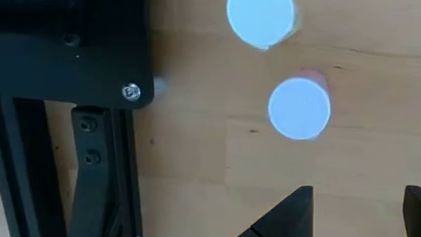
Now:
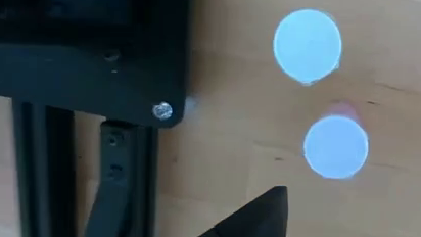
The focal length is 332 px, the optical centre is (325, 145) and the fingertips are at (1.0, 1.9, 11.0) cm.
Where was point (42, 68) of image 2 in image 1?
[3, 59]
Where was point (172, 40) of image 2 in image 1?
[130, 20]
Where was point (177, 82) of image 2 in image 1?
[141, 62]
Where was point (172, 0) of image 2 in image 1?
out of view
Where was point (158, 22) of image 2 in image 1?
[114, 3]
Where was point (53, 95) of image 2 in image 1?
[20, 85]
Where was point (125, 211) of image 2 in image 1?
[107, 195]
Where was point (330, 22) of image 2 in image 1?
out of view
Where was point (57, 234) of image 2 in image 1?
[45, 224]
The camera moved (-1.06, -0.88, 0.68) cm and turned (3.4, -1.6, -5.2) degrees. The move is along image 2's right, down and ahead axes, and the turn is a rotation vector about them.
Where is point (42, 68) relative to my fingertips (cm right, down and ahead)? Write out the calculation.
In image 1: (3, 59)
Lens distortion: small
Corrected for the turn = (3, 59) rotated by (-3.4, 1.6, 5.2) degrees = (33, 55)
Shift in y = 55 - 68 = -13 px
Pixels from centre = 55 - 145 = -90 px
Depth = (focal length * move down - pixels from centre * move ahead) / shift = (332 * (-0.88) - (-90) * 0.68) / (-13) = (-292.16 - (-61.2)) / (-13) = -230.96 / (-13) = 17.8 cm
Right of the camera ~ -15.4 cm
Down from the camera ~ -4.2 cm
Offset = (right, down, depth) - fingertips = (-15.4, -4.2, 17.8) - (1.0, 1.9, 11.0) = (-16.4, -6.1, 6.8) cm
Is that point where the fingertips would close? no
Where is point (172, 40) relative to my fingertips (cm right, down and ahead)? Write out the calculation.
In image 1: (130, 20)
Lens distortion: small
Corrected for the turn = (130, 20) rotated by (-3.4, 1.6, 5.2) degrees = (157, 28)
Shift in x = 157 - 172 = -15 px
Pixels from centre = 157 - 325 = -168 px
Depth = (focal length * move right - pixels from centre * move ahead) / shift = (332 * (-1.06) - (-168) * 0.68) / (-15) = (-351.92 - (-114.24)) / (-15) = -237.68 / (-15) = 15.8 cm
Right of the camera = (x - centre x) * depth / focal length = (172 - 325) * 15.8 / 332 = -7.3 cm
Down from the camera = (y - centre y) * depth / focal length = (40 - 145) * 15.8 / 332 = -5.0 cm
Offset = (right, down, depth) - fingertips = (-7.3, -5.0, 15.8) - (1.0, 1.9, 11.0) = (-8.3, -6.9, 4.8) cm
Is that point where the fingertips would close? no
